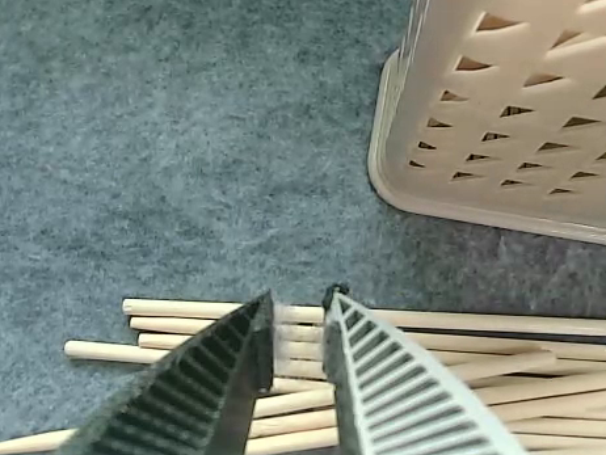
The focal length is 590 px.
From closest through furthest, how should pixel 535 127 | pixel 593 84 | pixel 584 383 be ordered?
1. pixel 593 84
2. pixel 535 127
3. pixel 584 383

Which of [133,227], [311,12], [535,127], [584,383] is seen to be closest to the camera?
[535,127]

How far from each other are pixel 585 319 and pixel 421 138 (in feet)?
0.306

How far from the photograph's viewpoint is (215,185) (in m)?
0.227

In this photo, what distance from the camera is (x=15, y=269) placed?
216 mm

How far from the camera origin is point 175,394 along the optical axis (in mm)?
102

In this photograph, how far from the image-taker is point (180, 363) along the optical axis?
10.9 centimetres

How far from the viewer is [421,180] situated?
0.673 feet

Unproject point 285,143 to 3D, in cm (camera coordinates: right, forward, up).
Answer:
(-0.7, 23.3, 3.3)

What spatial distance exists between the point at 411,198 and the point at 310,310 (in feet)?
0.184

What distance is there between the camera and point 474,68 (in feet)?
0.461

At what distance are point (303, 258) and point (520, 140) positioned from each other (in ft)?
0.290

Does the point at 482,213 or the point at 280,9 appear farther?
the point at 280,9

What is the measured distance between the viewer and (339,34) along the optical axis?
249 mm

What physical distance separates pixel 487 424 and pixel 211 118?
0.178m

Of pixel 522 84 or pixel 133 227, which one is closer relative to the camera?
pixel 522 84

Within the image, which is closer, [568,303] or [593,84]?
[593,84]

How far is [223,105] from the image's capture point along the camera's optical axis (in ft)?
0.781

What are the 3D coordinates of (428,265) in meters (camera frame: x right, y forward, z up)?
(0.046, 0.220, -0.014)

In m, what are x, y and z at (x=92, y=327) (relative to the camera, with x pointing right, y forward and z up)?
(-0.075, 0.210, -0.036)

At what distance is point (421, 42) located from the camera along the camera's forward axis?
0.141 m

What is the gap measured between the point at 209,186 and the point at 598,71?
0.464 feet

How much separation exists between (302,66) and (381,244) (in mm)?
82
